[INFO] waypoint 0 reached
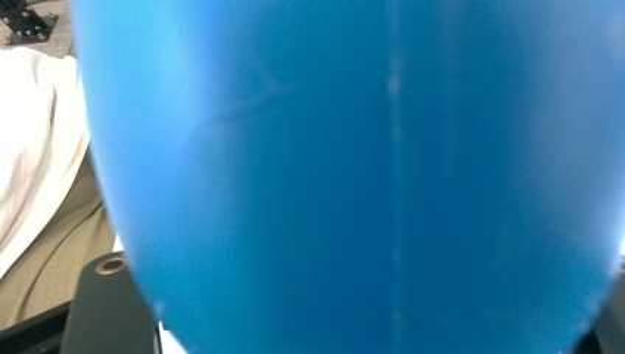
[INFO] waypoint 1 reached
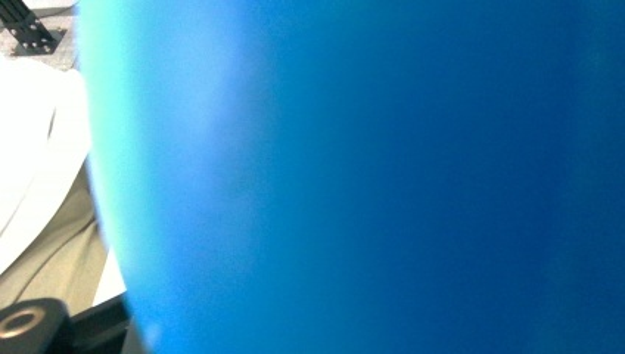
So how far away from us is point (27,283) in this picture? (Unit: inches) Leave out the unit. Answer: 10.4
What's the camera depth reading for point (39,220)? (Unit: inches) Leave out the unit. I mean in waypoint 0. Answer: 11.6
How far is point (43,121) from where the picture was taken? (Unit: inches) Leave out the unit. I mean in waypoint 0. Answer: 12.5
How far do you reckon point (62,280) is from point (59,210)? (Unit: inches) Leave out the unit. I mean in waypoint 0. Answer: 3.1
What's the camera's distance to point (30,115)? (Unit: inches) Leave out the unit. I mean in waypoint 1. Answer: 12.1
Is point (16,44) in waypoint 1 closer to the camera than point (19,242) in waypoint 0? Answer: nope
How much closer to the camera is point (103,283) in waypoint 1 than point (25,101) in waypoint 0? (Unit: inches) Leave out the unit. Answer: 5.3
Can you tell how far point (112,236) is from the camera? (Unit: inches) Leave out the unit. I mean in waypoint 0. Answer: 12.5
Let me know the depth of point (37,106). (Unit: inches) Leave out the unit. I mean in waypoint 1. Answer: 12.5
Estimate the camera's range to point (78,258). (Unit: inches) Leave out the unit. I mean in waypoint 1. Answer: 11.5
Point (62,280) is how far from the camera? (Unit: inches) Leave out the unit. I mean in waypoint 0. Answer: 10.7
